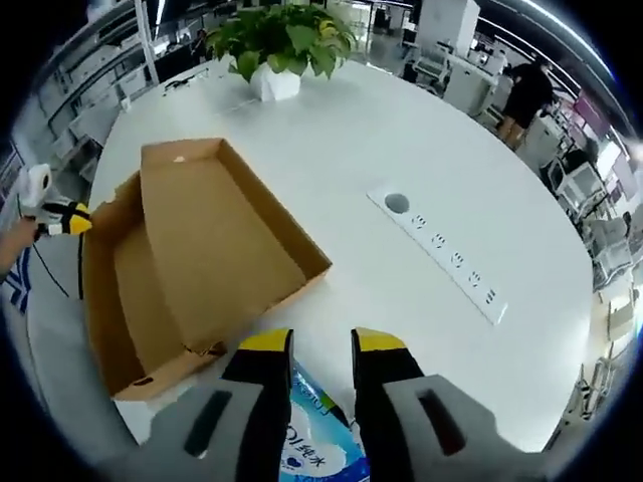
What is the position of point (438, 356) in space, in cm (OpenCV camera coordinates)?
(14.4, 14.8, 20.2)

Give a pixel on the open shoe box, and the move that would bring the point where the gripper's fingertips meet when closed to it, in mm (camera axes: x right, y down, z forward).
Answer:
(191,251), offset (-150, -40, 67)

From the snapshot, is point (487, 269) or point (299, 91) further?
point (299, 91)

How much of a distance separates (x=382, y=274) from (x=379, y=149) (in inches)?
10.03

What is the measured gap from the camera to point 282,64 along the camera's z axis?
339mm

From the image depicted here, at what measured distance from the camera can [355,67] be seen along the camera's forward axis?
26.66 inches

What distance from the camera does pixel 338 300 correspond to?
0.24 m

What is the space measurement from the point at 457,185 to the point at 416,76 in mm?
3088

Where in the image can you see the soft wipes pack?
[313, 442]

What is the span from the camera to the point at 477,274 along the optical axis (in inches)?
10.03

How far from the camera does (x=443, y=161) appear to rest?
0.38 meters

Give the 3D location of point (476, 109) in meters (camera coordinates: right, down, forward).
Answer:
(1.968, -1.624, 1.782)

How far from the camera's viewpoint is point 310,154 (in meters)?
0.36

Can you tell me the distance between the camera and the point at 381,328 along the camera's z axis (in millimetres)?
224

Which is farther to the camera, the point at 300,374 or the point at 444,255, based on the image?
the point at 444,255

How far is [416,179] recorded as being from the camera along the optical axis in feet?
1.12

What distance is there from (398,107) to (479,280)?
0.49 metres

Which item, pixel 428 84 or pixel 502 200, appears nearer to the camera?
pixel 502 200

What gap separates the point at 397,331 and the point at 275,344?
18.5 cm
